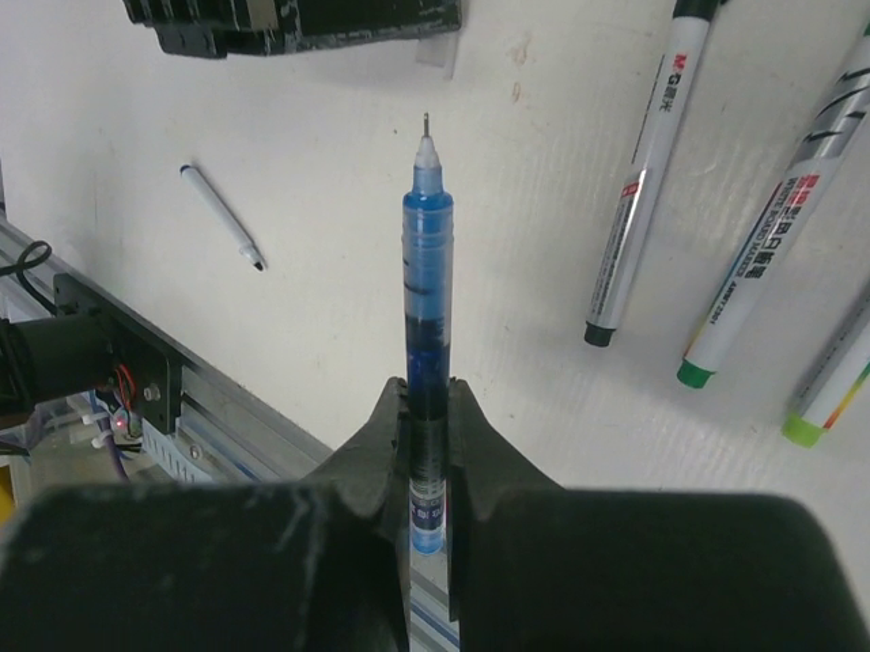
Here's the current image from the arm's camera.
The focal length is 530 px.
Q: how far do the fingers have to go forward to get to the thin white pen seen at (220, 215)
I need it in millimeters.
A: Close to 156 mm.
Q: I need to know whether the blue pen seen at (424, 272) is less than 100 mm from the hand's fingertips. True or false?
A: True.
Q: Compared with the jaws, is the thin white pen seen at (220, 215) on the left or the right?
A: The answer is left.
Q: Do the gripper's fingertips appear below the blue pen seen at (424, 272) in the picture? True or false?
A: True.
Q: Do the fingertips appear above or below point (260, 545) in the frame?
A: In the frame, the fingertips are above point (260, 545).
